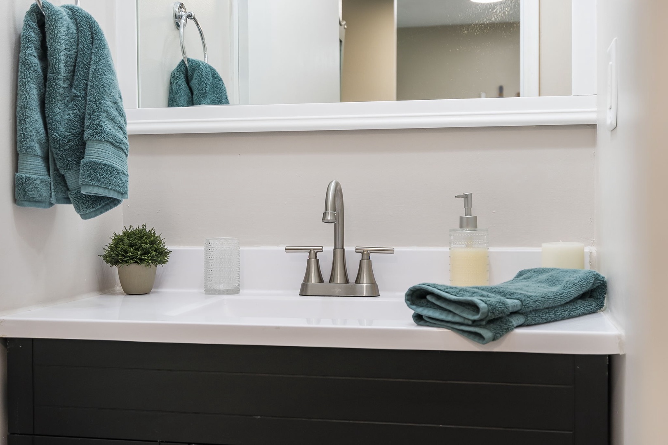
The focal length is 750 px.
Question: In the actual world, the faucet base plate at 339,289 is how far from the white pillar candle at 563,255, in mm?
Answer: Straight line: 400 millimetres.

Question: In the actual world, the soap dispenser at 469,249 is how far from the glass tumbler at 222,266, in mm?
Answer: Straight line: 460 millimetres.

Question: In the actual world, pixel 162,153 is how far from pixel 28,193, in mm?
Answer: Straight line: 353 millimetres.

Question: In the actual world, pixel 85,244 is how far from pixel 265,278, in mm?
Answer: Straight line: 343 millimetres.

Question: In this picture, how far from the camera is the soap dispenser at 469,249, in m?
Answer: Looks like 1.328 metres.

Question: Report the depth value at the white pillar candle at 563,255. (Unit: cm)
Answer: Somewhere near 129.6 centimetres.

